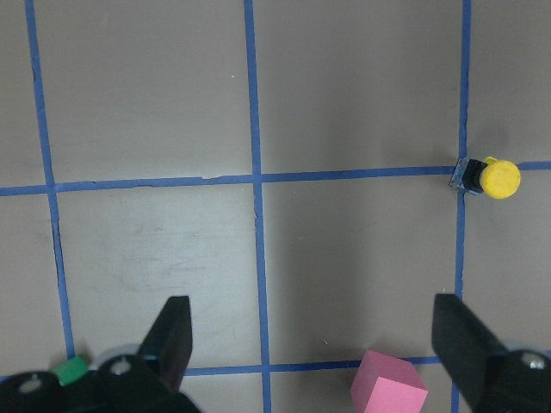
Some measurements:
[request] What's the approach distance from the fingertips to the pink cube at (387, 386), in cm?
[reply] Around 24.8 centimetres forward.
[request] Is the tool tip left of the pink cube at (387, 386)? (Y/N)
[reply] Y.
[request] Should the arm shift up or down, in the image from its camera, to be aimed at the pink cube at (387, 386)?
[reply] Looks like down.
